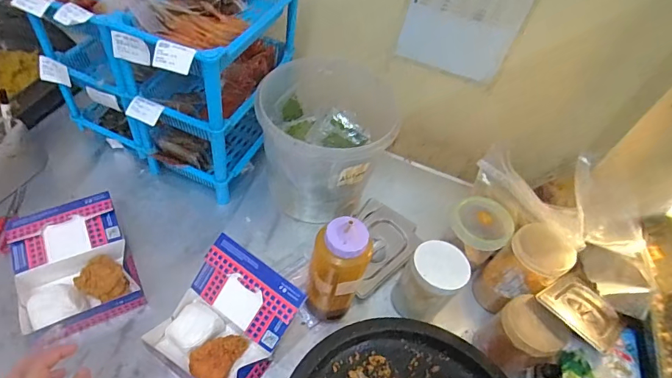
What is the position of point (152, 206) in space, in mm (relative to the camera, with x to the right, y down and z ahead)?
(-374, 37, 806)

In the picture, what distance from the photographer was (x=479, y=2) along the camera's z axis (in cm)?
80.9

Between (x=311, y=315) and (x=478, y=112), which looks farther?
(x=478, y=112)

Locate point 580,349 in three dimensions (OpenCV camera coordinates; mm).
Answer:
(357, 239, 638)

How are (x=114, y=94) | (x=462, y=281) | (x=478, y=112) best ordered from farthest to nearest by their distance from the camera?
(x=478, y=112)
(x=114, y=94)
(x=462, y=281)

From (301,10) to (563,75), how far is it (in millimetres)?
553

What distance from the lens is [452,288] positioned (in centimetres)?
64.4

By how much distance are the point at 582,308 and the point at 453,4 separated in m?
0.583

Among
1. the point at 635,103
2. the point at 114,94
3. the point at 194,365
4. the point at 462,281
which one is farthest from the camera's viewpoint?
the point at 635,103

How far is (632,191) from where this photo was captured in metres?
0.814

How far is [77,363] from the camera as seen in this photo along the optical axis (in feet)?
1.970

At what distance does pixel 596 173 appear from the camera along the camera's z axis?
2.778 ft

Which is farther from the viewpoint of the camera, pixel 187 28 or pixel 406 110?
pixel 406 110

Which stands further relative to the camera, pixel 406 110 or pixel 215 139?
pixel 406 110

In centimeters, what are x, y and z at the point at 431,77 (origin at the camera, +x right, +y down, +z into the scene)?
(20.4, -24.3, 95.5)

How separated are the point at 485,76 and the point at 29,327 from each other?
0.954 meters

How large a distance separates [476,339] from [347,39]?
2.195 ft

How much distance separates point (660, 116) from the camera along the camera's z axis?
74.0 centimetres

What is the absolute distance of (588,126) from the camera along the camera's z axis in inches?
36.14

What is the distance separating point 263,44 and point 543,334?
718 mm

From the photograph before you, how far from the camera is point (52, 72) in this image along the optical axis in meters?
0.738

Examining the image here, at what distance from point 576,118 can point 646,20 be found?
0.687 ft

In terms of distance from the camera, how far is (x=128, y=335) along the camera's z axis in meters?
0.638
